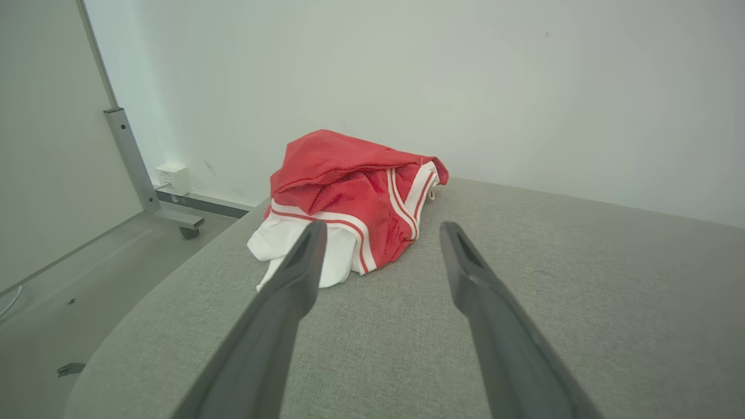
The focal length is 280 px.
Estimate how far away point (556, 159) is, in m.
0.59
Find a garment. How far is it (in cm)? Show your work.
Position in the image: (349, 197)
Edge pixels: (270, 204), (413, 240)
Apparent span = √((413 - 270)² + (240 - 204)²) = 147 px
Physical span ≈ 15.4 cm
Distance = focal length · physical span / apparent span = 280 · 15.4 / 147 = 29.3 cm
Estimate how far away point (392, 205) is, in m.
0.31
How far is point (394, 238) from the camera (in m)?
0.29
